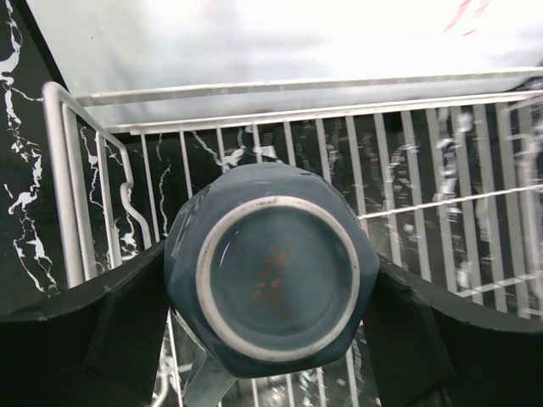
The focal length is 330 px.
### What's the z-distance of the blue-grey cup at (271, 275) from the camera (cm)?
Its depth is about 9.2 cm.

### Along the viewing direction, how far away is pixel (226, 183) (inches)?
Roughly 3.9 in.

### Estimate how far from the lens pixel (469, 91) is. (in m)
Close to 0.304 m.

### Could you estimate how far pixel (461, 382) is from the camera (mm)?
69 mm.

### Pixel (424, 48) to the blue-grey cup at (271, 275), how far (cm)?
Close to 25.1 cm.

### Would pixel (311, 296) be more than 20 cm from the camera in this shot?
No.

